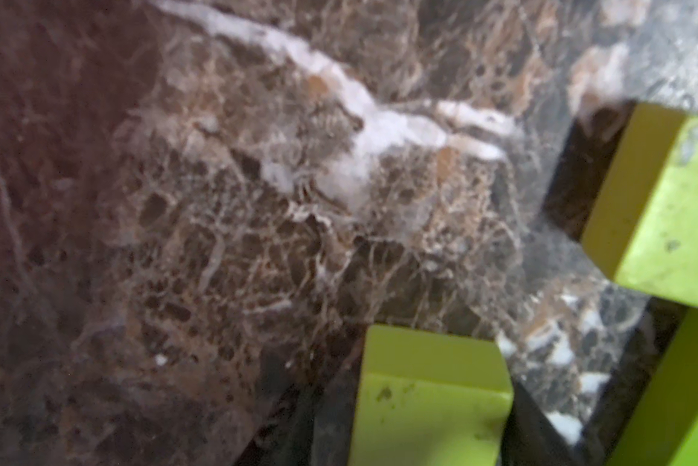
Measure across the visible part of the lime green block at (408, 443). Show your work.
Actual size ≈ 3.0 cm
Opposite edges: (351, 434), (497, 457)
Size in the image = sqrt((497 - 351)^2 + (457 - 434)^2) = 148 px
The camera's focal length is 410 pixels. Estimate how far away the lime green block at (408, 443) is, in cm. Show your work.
Distance = focal length * actual size / size in the image = 410 * 3.0 / 148 = 8.3 cm
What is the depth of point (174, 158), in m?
0.081
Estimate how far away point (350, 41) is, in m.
0.075
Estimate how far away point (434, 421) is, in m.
0.080
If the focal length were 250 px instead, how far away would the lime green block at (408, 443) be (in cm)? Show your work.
Distance = focal length * actual size / size in the image = 250 * 3.0 / 148 = 5.1 cm
